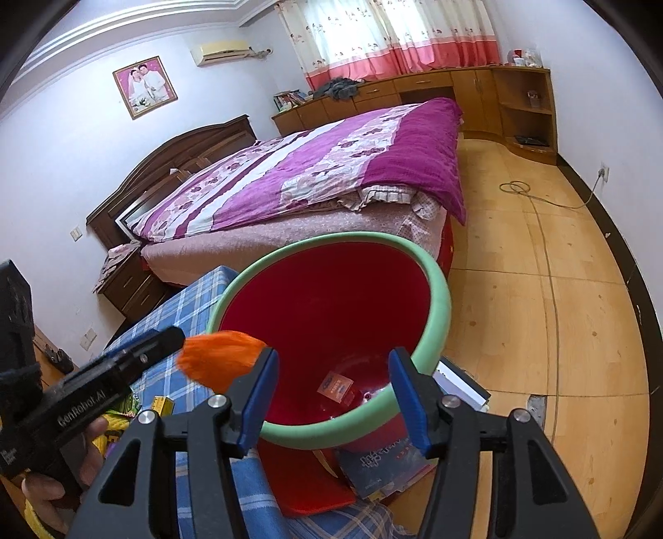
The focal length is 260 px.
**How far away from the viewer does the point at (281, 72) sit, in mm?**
2541 millimetres from the camera.

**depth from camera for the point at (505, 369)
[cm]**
I'd estimate 60.6 centimetres.

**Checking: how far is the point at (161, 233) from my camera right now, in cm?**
Its depth is about 137.7 centimetres.

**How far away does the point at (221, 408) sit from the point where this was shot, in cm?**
I'd say 7.0 centimetres.

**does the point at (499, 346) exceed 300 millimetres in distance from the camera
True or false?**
true

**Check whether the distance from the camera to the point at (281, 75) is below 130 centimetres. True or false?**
false

